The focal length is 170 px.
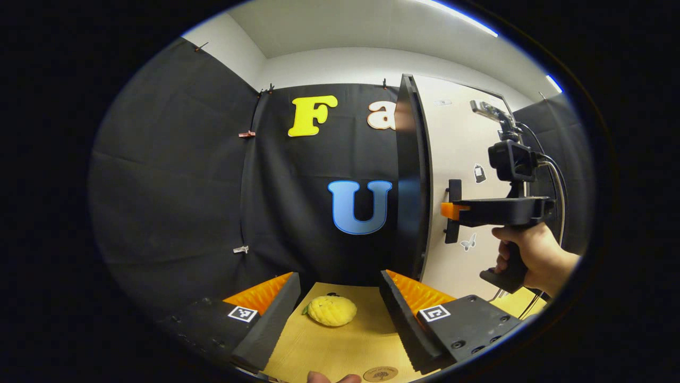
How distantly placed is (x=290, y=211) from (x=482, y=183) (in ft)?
2.742

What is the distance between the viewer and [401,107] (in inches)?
19.62

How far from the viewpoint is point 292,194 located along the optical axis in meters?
0.872

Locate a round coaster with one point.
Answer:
[380,374]

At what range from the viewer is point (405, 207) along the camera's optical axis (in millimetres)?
524

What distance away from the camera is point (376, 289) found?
2.466 feet

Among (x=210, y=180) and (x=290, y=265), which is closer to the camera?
(x=210, y=180)

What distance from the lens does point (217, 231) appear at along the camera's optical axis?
0.642m

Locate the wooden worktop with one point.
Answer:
[346,351]

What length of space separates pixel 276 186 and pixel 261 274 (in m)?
0.615

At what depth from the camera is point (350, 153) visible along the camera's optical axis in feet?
2.848

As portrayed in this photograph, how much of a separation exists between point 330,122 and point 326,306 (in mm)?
1000

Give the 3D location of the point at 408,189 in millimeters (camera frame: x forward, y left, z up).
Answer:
(482, -210, 12)

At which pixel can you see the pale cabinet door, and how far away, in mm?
(457, 159), 324 mm

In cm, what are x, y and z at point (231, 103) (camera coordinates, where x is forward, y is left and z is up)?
(68.2, 59.7, 56.3)

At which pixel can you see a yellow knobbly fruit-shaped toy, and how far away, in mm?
(332, 310), 465 mm

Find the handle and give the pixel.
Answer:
[455, 189]

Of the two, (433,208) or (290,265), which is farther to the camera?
(290,265)

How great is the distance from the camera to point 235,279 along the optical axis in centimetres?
68.5

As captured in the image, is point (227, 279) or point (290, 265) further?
point (290, 265)

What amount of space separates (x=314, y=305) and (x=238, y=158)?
0.896 metres

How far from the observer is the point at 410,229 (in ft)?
1.389
